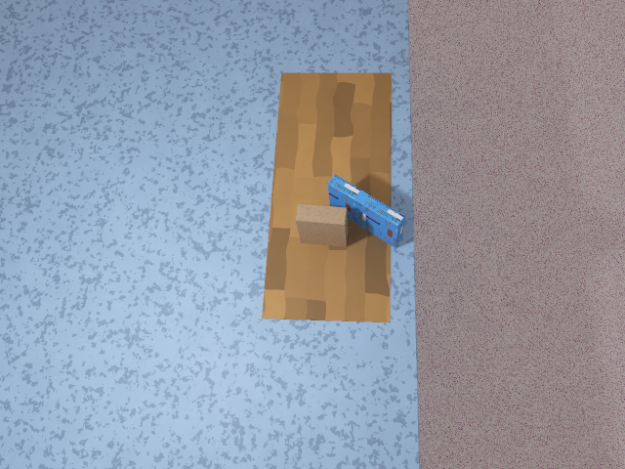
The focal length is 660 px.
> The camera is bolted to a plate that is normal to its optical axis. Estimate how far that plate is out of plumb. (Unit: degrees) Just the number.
68
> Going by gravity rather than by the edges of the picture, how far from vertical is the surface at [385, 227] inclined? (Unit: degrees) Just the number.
0
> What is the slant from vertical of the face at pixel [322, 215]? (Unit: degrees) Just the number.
90
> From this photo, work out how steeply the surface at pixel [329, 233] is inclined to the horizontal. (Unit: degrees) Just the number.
90
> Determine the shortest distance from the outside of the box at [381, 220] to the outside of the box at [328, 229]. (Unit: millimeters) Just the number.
19
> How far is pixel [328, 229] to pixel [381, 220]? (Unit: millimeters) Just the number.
85
